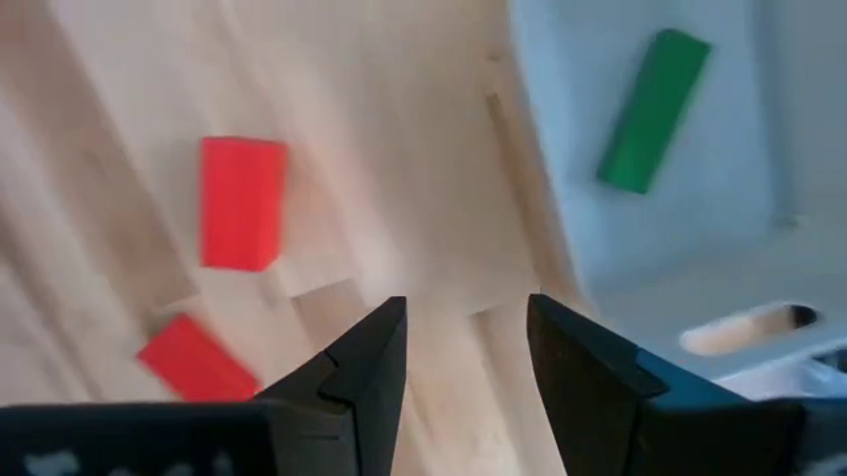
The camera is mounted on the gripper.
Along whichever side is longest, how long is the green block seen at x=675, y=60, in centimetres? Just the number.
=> 7.6
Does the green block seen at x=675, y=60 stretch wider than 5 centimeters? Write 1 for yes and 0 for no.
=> 0
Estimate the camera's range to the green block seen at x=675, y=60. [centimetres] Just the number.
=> 20.2
